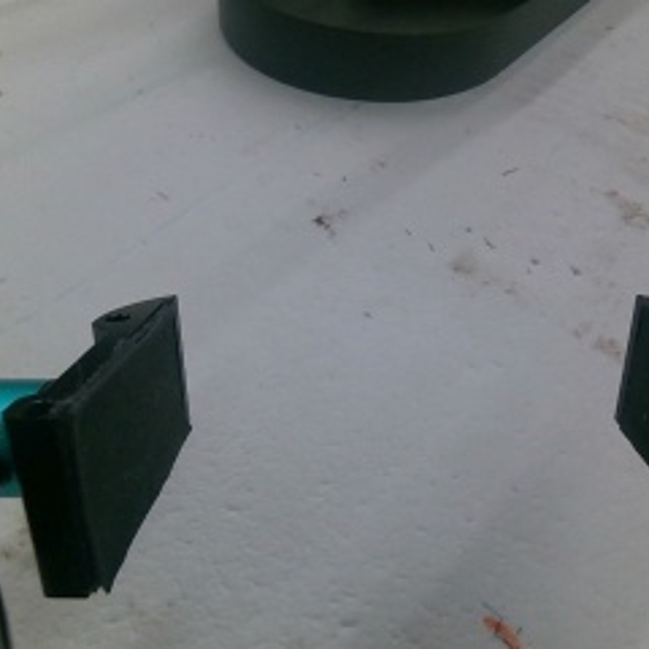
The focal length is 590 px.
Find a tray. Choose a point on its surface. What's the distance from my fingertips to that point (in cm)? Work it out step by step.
Where the fingertips would meet: at (401, 363), depth ≈ 11.4 cm
Tray: at (388, 55), depth ≈ 24.1 cm
Forward = object depth − fingertip depth = 24.1 − 11.4 = 12.7 cm
Right of the fingertips ≈ 0.5 cm
Down from the fingertips ≈ -11.9 cm
Straight-line distance = √(forward² + right² + down²) = √(12.7² + 0.5² + (-11.9)²) = 17.4 cm
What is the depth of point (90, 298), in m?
0.179
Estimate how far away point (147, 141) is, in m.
0.231
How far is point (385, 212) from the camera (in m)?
0.213
